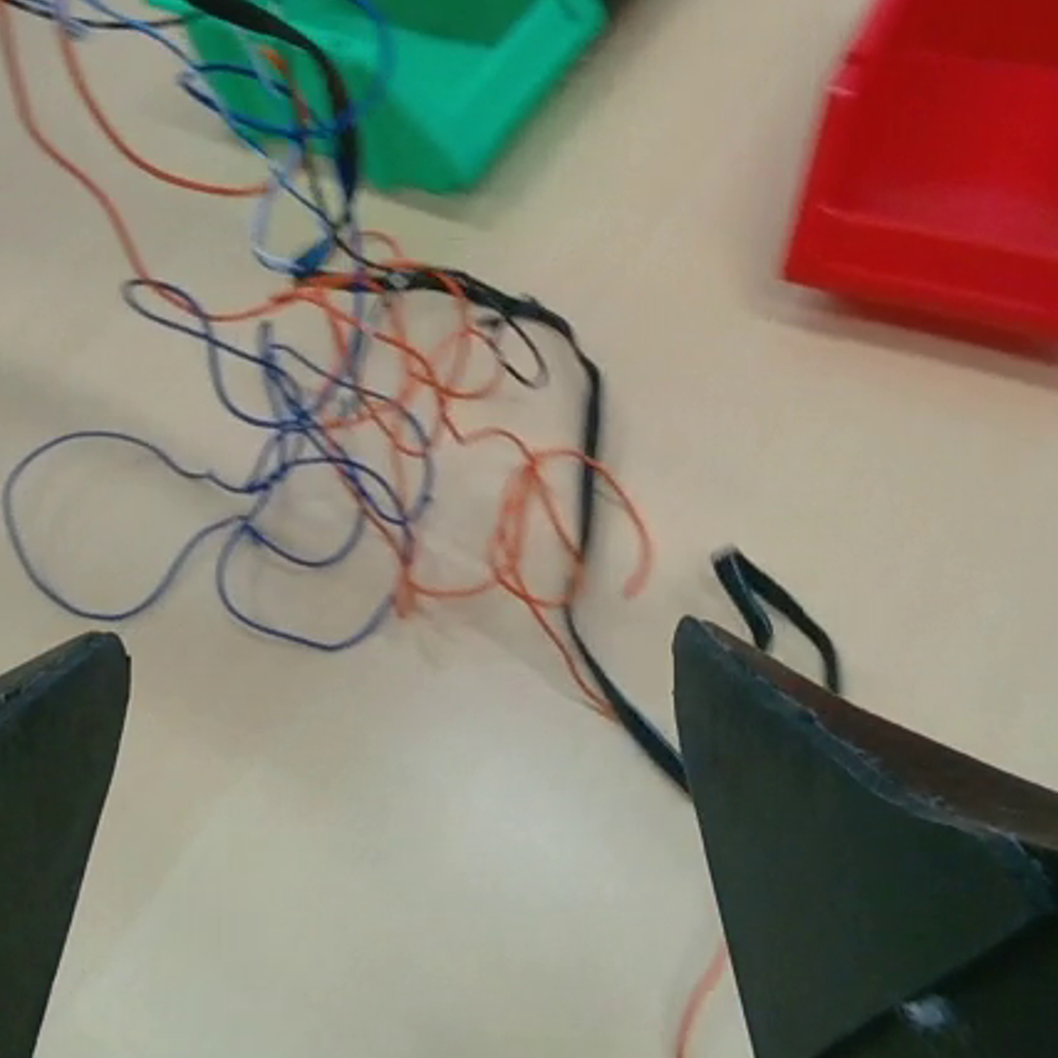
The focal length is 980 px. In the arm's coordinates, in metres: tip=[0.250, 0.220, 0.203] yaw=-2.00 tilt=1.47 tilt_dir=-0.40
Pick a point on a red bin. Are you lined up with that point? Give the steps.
Red bin: pixel (1012, 174)
Spot straight below the gripper: (541, 912)
Error right in the picture ≈ 0.214 m
Error up in the picture ≈ 0.274 m
Picture right, in the arm's axes = (cos(yaw), sin(yaw)) = (cos(-2.00), sin(-2.00)) = (-0.416, -0.909)
Picture up, in the arm's axes = (-sin(yaw), cos(yaw)) = (0.909, -0.416)
Move = error right · picture right + error up · picture up = 0.214 · (-0.416, -0.909) + 0.274 · (0.909, -0.416) = (0.160, -0.309) m
Goal = tip + move = (0.250, 0.220) + (0.160, -0.309) = (0.410, -0.089) m
Distance to move = √(0.160² + (-0.309)²) = 0.348 m
Lined up (within 0.02 m)? 0.348 ≥ 0.02, so no
